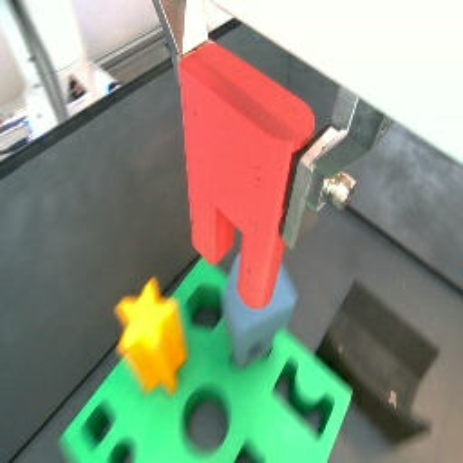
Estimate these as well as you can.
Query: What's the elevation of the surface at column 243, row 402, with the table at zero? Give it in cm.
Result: 4.9
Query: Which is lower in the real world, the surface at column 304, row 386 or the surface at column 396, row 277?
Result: surface at column 396, row 277
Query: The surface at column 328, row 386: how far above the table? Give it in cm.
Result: 4.9
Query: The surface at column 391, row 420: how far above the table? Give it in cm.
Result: 4.0
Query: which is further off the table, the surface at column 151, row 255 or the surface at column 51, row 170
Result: surface at column 51, row 170
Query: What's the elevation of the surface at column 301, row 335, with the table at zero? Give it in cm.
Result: 0.0
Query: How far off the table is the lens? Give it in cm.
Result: 38.8
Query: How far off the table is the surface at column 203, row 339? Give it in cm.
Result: 4.9
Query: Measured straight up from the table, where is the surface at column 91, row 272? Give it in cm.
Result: 6.7
